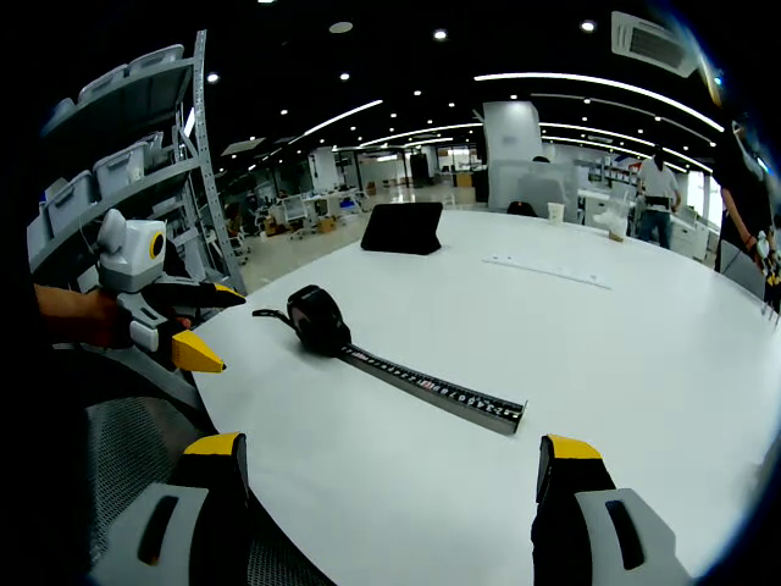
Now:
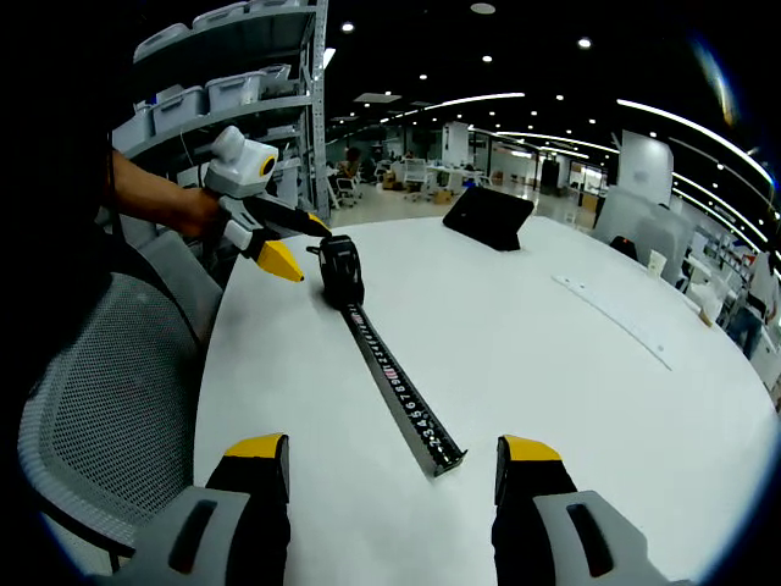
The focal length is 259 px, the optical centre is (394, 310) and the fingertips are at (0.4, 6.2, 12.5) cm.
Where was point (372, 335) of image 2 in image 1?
[385, 363]
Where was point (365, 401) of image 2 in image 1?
[422, 416]
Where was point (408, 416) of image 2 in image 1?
[467, 407]
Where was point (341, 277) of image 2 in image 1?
[322, 327]
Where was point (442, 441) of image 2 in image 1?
[503, 407]
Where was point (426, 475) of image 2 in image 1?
[508, 436]
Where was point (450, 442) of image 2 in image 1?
[509, 404]
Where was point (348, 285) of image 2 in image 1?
[333, 330]
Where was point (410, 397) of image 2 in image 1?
[457, 392]
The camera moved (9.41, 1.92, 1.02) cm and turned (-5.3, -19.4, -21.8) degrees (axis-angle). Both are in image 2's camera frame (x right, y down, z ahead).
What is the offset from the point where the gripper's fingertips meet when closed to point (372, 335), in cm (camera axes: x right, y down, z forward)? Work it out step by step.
Match in image 1: (385, 363)
Lens distortion: small
With the camera's turn undone = (385, 363) rotated by (5.3, 19.4, 21.8) degrees = (457, 350)
Shift in x = 457 - 372 = 85 px
Pixels from centre = 457 - 394 = 63 px
Depth = (focal length · move right - pixels from centre · move ahead) / shift = (259 · 9.41 - 63 · 1.02) / 85 = (2437.19 - 64.26) / 85 = 2372.93 / 85 = 27.9 cm
Right of the camera = (x - centre x) · depth / focal length = (372 - 394) · 27.9 / 259 = -2.4 cm
Down from the camera = (y - centre y) · depth / focal length = (335 - 310) · 27.9 / 259 = 2.7 cm
From the fingertips = (right, down, depth) - fingertips = (-2.4, 2.7, 27.9) - (0.4, 6.2, 12.5) = (-2.8, -3.5, 15.4) cm
Between the fingers? no
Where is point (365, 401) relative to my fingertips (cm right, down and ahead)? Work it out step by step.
Match in image 1: (422, 416)
Lens distortion: small
With the camera's turn undone = (422, 416) rotated by (5.3, 19.4, 21.8) degrees = (472, 415)
Shift in x = 472 - 365 = 107 px
Pixels from centre = 472 - 394 = 78 px
Depth = (focal length · move right - pixels from centre · move ahead) / shift = (259 · 9.41 - 78 · 1.02) / 107 = (2437.19 - 79.56) / 107 = 2357.63 / 107 = 22.0 cm
Right of the camera ≈ -2.6 cm
Down from the camera ≈ 8.1 cm
From the fingertips = (right, down, depth) - fingertips = (-2.6, 8.1, 22.0) - (0.4, 6.2, 12.5) = (-3.0, 1.9, 9.5) cm
Between the fingers? no
